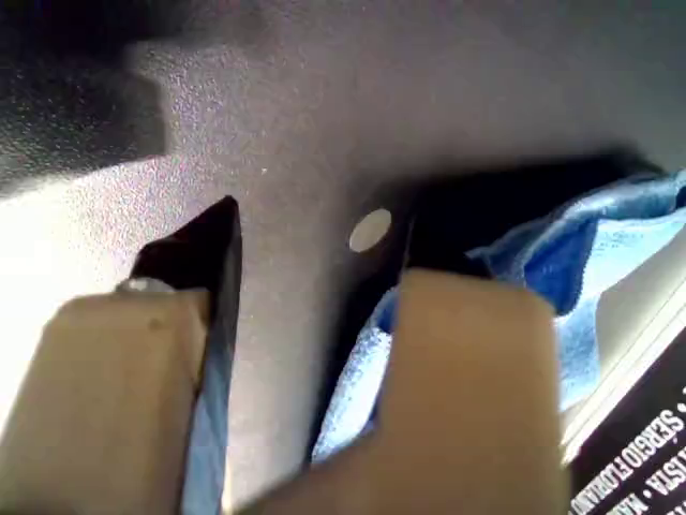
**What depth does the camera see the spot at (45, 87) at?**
120 mm

